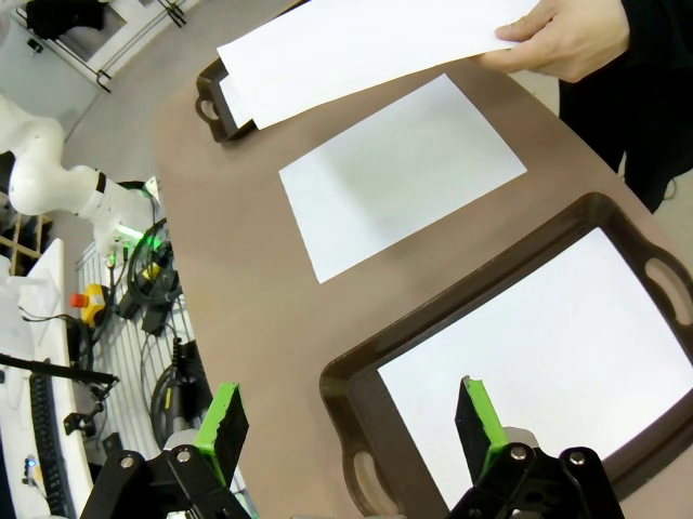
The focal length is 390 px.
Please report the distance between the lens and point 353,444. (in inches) 15.4 inches
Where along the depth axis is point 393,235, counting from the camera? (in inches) 18.7 inches
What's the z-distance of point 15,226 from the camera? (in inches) 94.5 inches
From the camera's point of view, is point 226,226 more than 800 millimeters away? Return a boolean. false
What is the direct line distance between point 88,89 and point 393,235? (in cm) 438.4 centimeters
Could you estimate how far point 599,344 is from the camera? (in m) 0.335 meters
